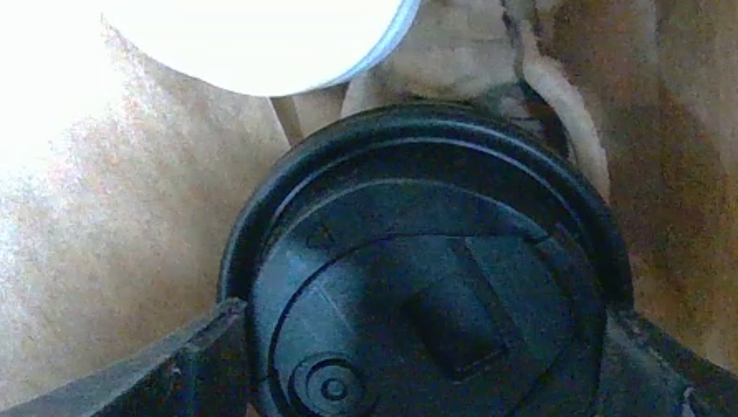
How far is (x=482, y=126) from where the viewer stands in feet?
0.452

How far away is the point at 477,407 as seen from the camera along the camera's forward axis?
144 mm

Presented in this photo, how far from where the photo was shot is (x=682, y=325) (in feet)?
0.717

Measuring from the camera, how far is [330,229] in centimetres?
13.5

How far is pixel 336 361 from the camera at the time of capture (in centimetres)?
14.5

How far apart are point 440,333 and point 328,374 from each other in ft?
0.082

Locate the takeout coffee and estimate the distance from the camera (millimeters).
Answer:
[427,298], 137 millimeters

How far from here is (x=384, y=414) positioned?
0.485 ft

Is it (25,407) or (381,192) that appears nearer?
(25,407)

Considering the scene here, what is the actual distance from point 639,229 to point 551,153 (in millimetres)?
135

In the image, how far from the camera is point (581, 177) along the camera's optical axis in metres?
0.138

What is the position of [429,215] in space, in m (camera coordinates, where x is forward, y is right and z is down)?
(0.131, 0.011, 0.001)

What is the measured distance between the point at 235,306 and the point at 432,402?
0.044 m

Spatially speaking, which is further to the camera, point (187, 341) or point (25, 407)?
point (187, 341)

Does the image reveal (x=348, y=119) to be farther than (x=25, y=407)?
Yes

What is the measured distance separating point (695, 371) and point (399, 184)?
0.059 m

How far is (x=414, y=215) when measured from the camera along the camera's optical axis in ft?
0.431

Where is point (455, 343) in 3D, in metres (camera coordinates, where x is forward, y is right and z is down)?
(0.140, 0.017, 0.027)
